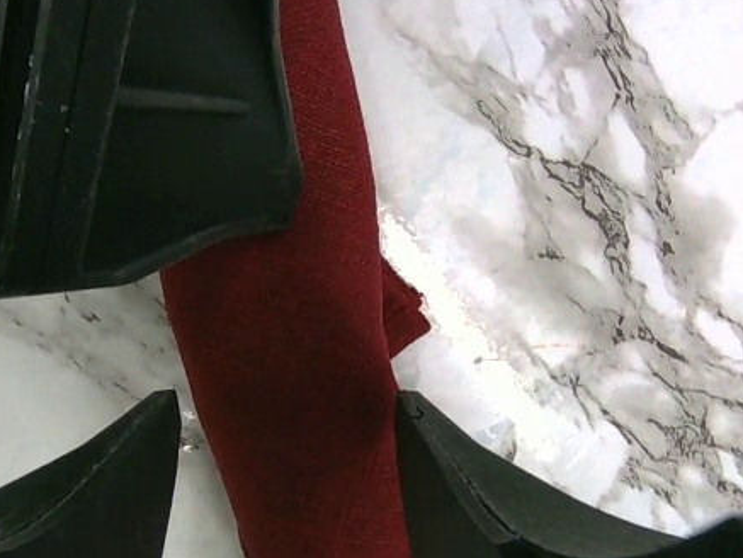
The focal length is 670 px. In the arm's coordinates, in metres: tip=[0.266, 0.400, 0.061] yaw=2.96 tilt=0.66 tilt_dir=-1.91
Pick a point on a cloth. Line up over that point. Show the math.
Cloth: at (291, 320)
Going straight down, the gripper lands at: (279, 387)
Offset right in the picture ≈ 0.003 m
Offset up in the picture ≈ 0.017 m
Picture right, in the arm's axes = (cos(yaw), sin(yaw)) = (cos(2.96), sin(2.96)) = (-0.984, 0.181)
Picture up, in the arm's axes = (-sin(yaw), cos(yaw)) = (-0.181, -0.984)
Move = offset right × picture right + offset up × picture up = 0.003 × (-0.984, 0.181) + 0.017 × (-0.181, -0.984) = (-0.006, -0.016) m
Target = tip + move = (0.266, 0.400) + (-0.006, -0.016) = (0.260, 0.384) m
Length of the move = √((-0.006)² + (-0.016)²) = 0.017 m
Lined up before moving (within 0.02 m)? 0.017 < 0.02, so yes
